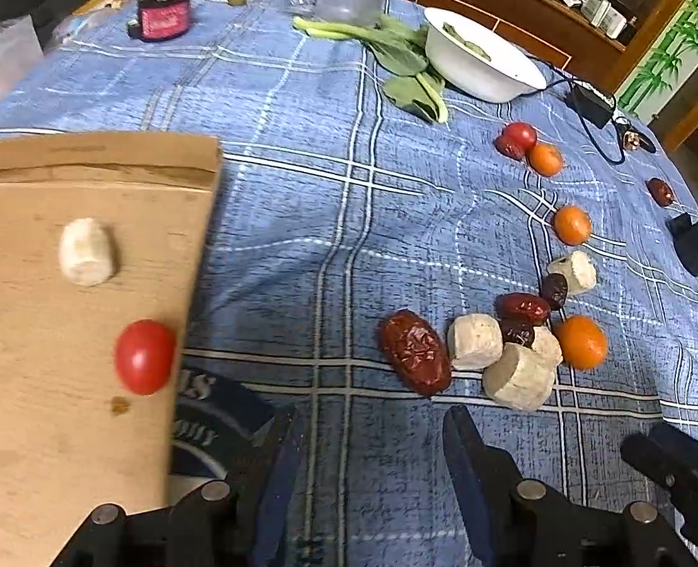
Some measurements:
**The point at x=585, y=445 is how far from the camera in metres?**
approx. 0.195 m

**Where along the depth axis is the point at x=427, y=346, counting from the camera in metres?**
approx. 0.181 m

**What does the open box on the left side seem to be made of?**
Brown cardboard

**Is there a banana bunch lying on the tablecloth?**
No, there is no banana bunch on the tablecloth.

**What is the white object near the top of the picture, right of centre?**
It is a white bowl.

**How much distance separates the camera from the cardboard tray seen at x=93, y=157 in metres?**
approx. 0.193 m

